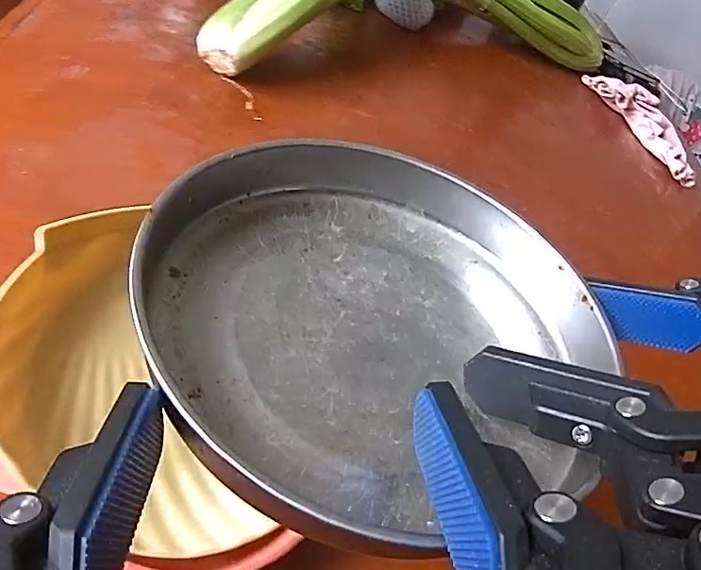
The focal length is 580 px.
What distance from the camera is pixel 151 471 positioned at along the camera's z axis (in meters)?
0.105

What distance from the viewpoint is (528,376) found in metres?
0.141

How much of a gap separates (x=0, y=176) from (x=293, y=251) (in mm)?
205

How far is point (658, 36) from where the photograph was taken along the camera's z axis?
1245 millimetres

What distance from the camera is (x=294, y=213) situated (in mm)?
177

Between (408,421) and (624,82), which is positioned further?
(624,82)

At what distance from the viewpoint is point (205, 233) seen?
157 mm

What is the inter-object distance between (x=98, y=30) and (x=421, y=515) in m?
0.410

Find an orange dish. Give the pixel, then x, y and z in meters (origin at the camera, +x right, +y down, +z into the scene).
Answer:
(207, 568), at (-0.047, 0.098, 0.177)

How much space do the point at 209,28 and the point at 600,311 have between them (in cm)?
33.3

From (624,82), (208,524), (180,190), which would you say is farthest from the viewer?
(624,82)

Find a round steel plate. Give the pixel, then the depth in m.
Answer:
(329, 332), 0.161 m

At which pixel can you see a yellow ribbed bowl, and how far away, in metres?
[56,370], 0.199 metres

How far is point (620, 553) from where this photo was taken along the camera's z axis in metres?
0.073

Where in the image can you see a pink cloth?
(650, 125)

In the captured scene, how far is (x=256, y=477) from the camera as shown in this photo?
0.106m

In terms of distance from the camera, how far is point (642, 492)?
95 millimetres

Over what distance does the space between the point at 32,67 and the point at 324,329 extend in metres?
0.312

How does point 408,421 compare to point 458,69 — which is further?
point 458,69

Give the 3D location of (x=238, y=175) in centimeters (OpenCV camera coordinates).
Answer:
(-3.3, -3.2, 16.7)

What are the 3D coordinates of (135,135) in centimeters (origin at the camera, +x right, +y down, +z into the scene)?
(-13.2, -9.1, 33.0)
